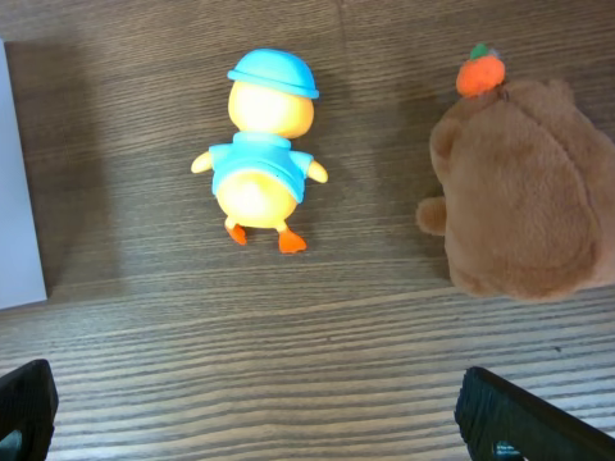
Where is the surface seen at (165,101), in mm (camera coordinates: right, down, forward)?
(-96, -87, 273)

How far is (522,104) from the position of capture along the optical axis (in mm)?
204

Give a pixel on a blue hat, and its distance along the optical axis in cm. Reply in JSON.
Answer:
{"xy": [274, 71], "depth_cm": 22.8}

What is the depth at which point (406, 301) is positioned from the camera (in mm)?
265

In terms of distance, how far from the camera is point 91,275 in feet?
0.878

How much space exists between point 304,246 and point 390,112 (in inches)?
4.02

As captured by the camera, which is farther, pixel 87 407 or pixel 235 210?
pixel 87 407

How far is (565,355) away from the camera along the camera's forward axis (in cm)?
26.4

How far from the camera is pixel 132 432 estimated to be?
262 mm

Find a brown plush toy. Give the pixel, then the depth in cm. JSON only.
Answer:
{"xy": [545, 192], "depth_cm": 18.6}

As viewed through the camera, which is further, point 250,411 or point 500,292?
point 250,411

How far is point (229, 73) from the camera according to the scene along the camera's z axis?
234 millimetres

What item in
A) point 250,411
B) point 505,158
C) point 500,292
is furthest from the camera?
point 250,411

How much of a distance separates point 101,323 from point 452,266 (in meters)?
0.224

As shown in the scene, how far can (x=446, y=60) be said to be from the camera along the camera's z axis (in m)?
0.273

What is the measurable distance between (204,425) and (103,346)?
8.5 centimetres

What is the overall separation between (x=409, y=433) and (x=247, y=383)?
0.104 meters

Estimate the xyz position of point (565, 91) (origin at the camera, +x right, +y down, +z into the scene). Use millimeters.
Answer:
(127, -69, 218)

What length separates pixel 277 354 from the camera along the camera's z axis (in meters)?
0.264
